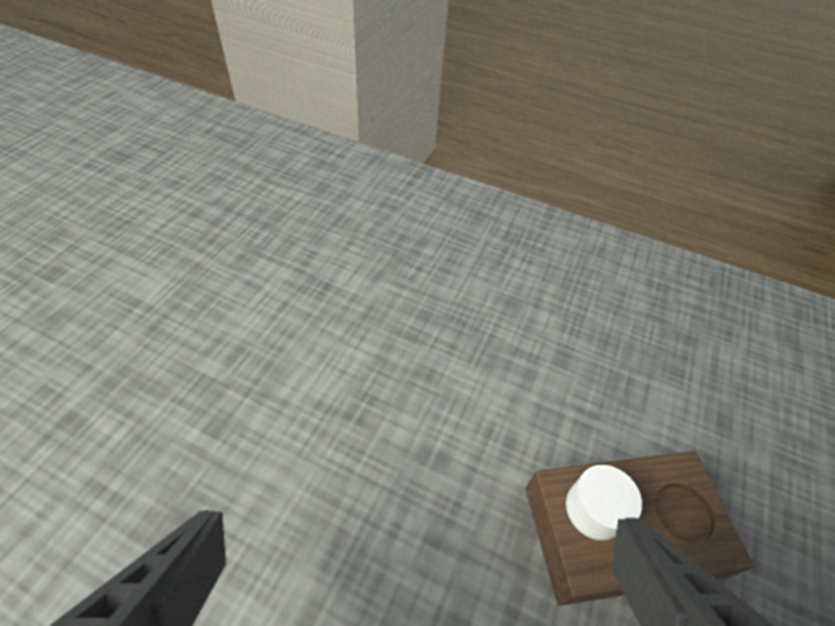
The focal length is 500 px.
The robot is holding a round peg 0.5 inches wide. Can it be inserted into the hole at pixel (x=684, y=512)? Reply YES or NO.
YES
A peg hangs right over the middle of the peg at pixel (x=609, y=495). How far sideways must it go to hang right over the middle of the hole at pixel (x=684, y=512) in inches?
1.3 inches
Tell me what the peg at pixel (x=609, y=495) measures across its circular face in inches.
0.9 inches
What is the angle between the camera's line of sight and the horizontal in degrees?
52 degrees
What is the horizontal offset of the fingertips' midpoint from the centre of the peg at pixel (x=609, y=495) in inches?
2.8 inches
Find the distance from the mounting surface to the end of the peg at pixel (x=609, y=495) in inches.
0.6 inches
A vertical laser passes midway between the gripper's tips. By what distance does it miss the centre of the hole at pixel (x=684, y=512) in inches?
4.1 inches
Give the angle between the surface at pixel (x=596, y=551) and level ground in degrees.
0 degrees
